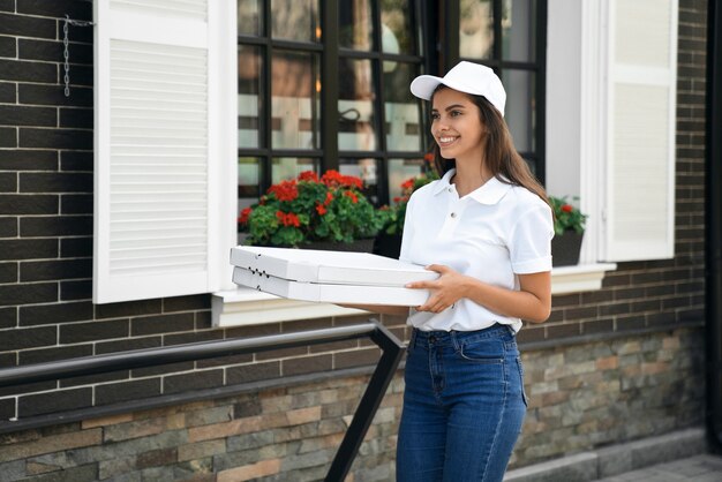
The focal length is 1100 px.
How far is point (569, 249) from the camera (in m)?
5.441
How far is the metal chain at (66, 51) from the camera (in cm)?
380.5
